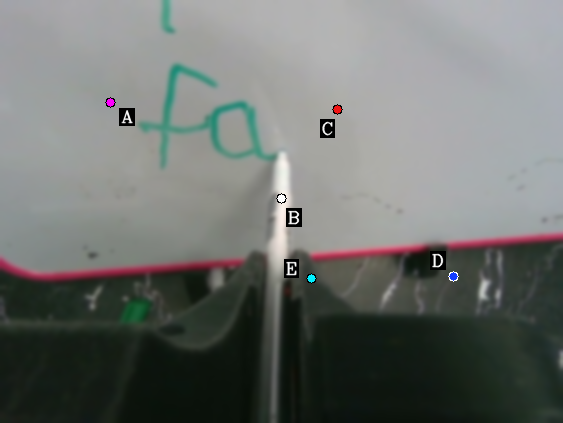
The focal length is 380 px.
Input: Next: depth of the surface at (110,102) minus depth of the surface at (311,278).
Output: ~1.8 inches
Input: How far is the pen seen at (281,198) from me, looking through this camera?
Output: ~6.2 inches
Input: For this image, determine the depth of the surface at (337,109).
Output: ~6.8 inches
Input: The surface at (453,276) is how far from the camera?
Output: ~11.1 inches
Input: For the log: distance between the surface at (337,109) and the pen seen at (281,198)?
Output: ~2.0 inches
